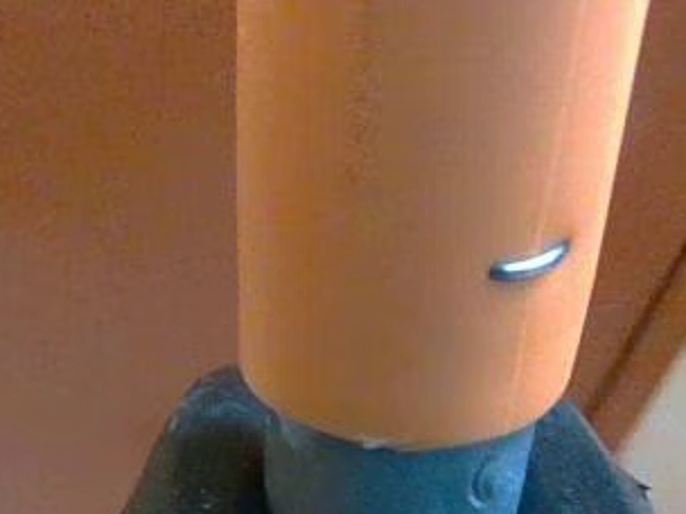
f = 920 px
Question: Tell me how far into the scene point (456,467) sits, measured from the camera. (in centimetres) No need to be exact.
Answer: 6

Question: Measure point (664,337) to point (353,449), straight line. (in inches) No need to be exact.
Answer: 30

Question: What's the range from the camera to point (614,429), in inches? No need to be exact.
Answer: 32

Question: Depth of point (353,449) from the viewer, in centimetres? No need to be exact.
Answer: 6

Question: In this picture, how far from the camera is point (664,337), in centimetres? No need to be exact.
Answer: 78

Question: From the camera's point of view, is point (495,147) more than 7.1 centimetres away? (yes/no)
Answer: no

